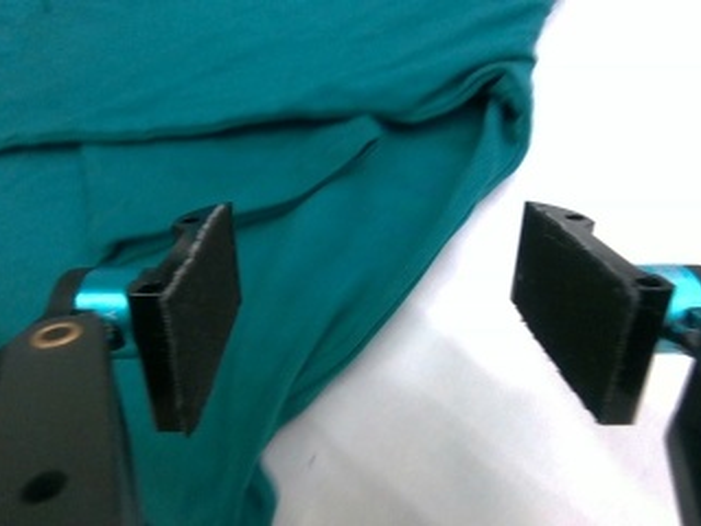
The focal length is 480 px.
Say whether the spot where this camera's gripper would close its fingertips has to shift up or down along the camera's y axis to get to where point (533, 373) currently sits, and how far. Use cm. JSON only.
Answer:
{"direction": "down", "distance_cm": 2.7}

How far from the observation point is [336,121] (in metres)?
0.194

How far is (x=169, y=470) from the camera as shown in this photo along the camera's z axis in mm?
150

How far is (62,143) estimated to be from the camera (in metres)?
0.211

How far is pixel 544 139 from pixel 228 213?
12.8cm

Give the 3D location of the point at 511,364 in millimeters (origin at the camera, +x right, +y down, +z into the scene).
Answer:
(50, 31, 148)

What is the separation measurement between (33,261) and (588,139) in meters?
0.216

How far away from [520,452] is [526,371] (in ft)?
0.078

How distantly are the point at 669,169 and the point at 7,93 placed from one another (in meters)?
0.292

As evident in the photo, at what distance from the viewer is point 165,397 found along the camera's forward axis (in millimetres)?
76

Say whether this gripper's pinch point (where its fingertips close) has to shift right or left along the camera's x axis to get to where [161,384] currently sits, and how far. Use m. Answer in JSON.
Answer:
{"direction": "left", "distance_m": 0.036}

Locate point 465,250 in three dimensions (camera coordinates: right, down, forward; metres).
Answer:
(0.040, -0.004, 0.167)

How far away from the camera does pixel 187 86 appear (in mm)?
213

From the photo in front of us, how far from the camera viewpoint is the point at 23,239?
0.620 ft

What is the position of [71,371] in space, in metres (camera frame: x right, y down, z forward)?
(-0.037, 0.014, 0.062)

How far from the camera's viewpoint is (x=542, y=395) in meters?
0.143

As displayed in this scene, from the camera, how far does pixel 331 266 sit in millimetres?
165

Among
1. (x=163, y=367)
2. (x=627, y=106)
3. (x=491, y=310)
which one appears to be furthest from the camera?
(x=627, y=106)

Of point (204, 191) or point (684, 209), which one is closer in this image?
point (684, 209)

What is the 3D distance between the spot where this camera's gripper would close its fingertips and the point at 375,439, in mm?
56

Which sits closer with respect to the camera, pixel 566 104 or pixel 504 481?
pixel 504 481

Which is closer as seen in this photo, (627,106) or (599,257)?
(599,257)

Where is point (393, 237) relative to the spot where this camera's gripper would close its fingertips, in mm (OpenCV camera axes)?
(9, -15, 56)

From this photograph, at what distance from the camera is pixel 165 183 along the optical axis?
0.193 meters

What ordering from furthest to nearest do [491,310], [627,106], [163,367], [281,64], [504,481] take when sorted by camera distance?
1. [281,64]
2. [627,106]
3. [491,310]
4. [504,481]
5. [163,367]

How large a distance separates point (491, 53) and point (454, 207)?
80mm

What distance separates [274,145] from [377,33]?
0.243 feet
